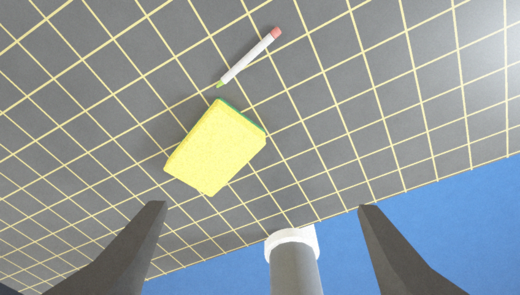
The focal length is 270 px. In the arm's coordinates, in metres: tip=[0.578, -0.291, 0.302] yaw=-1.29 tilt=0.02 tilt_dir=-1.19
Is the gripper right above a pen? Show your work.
Pen: at (249, 56)
Spot straight below the gripper: (259, 53)
Error right in the image ≈ -0.011 m
Error up in the image ≈ -0.001 m
Image right, in the arm's axes = (cos(yaw), sin(yaw)) = (cos(-1.29), sin(-1.29)) = (0.277, -0.961)
Image up, in the arm's axes = (-sin(yaw), cos(yaw)) = (0.961, 0.277)
Move = error right * image right + error up * image up = -0.011 * (0.277, -0.961) + (-0.001) * (0.961, 0.277) = (-0.004, 0.010) m
New position = tip + move = (0.578, -0.291) + (-0.004, 0.010) = (0.574, -0.281) m
Distance to move = sqrt((-0.004)^2 + 0.010^2) = 0.011 m
Lined up (within 0.02 m)? 0.011 < 0.02, so yes
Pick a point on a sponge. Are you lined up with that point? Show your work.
Sponge: at (216, 148)
Spot straight below the gripper: (259, 53)
Error right in the image ≈ -0.050 m
Error up in the image ≈ -0.099 m
Image right, in the arm's axes = (cos(yaw), sin(yaw)) = (cos(-1.29), sin(-1.29)) = (0.277, -0.961)
Image up, in the arm's axes = (-sin(yaw), cos(yaw)) = (0.961, 0.277)
Move = error right * image right + error up * image up = -0.050 * (0.277, -0.961) + (-0.099) * (0.961, 0.277) = (-0.109, 0.021) m
New position = tip + move = (0.578, -0.291) + (-0.109, 0.021) = (0.469, -0.270) m
Distance to move = sqrt((-0.109)^2 + 0.021^2) = 0.111 m
Lined up (within 0.02 m)? 0.111 >= 0.02, so no
